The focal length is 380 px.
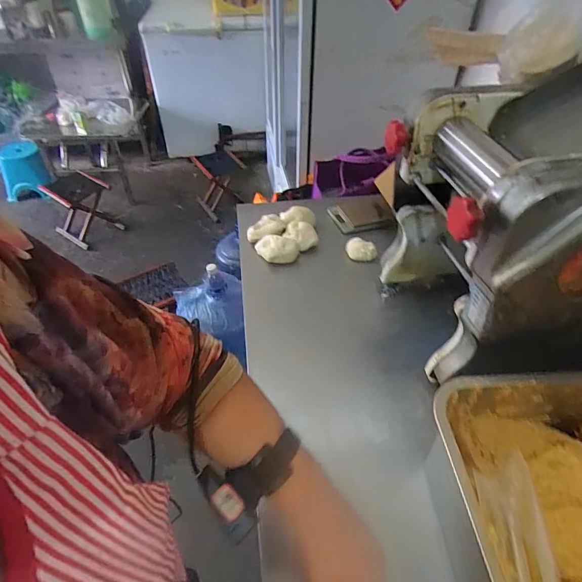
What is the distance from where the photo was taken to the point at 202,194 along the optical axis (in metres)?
2.432

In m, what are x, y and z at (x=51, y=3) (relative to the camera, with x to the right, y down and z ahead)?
(-1.293, -1.553, 2.070)

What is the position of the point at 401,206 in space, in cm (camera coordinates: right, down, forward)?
(18.7, -14.3, 65.0)

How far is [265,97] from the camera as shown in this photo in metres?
2.389

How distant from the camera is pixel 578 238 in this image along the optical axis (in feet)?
1.212

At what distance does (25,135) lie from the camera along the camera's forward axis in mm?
2254

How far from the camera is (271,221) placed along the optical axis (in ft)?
2.837

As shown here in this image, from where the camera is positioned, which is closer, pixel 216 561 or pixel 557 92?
pixel 557 92

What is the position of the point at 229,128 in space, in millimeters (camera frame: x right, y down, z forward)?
(-419, -1096, 2588)

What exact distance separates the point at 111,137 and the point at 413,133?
2073 mm

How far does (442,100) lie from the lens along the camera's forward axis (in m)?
0.512

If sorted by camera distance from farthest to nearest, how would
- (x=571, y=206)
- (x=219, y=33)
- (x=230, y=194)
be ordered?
1. (x=230, y=194)
2. (x=219, y=33)
3. (x=571, y=206)

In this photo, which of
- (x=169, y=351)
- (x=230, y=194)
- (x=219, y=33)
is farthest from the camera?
(x=230, y=194)

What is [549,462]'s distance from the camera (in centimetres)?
45.2

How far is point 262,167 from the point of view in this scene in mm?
2564

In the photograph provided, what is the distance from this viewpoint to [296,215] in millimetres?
884

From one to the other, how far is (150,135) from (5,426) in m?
2.809

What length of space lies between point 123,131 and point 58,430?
233.1 centimetres

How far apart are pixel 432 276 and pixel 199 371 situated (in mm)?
551

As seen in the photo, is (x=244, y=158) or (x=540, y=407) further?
(x=244, y=158)

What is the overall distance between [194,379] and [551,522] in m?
0.423

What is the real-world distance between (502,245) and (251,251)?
561 mm

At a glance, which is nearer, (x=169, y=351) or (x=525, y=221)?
(x=169, y=351)
